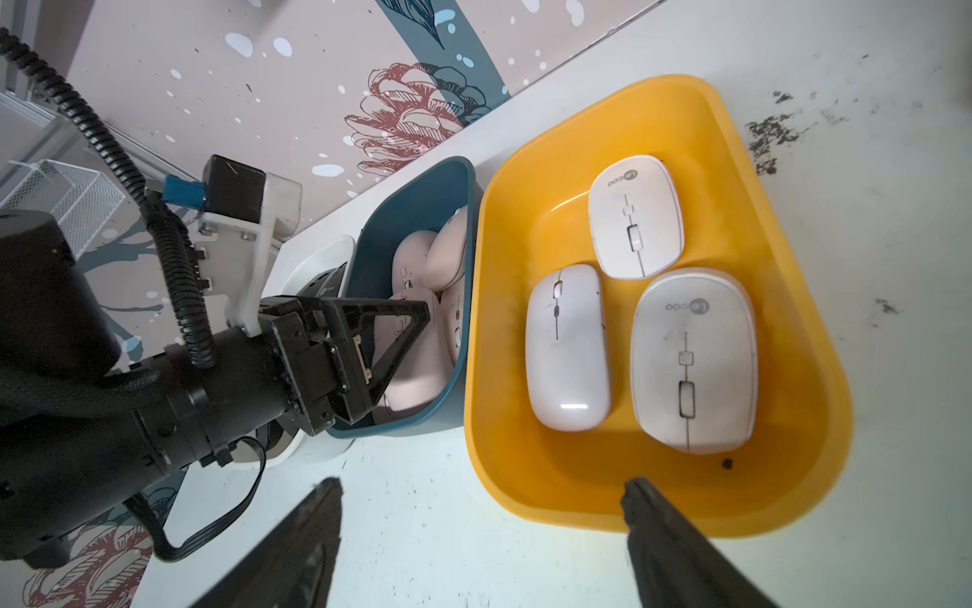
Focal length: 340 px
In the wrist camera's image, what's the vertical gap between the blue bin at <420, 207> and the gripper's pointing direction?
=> Up by 0.004 metres.
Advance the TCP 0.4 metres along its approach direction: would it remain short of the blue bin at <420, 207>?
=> No.
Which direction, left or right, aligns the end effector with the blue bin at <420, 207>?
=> Left.
